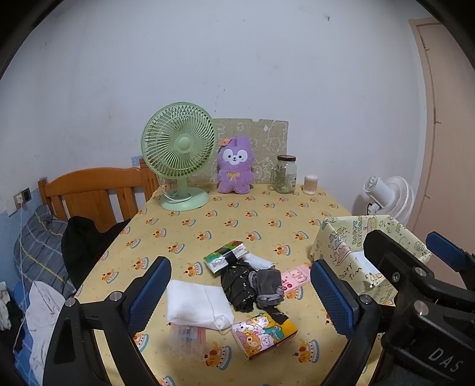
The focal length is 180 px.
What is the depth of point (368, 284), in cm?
17.2
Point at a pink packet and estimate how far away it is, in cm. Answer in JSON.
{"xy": [297, 278], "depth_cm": 30.0}
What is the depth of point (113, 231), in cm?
79.7
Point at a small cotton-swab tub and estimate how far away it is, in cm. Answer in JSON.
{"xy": [311, 184], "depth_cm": 69.2}
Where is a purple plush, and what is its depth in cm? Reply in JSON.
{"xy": [236, 166], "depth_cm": 66.6}
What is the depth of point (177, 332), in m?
0.201
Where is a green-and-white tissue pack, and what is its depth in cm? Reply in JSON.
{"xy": [226, 255], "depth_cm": 30.7}
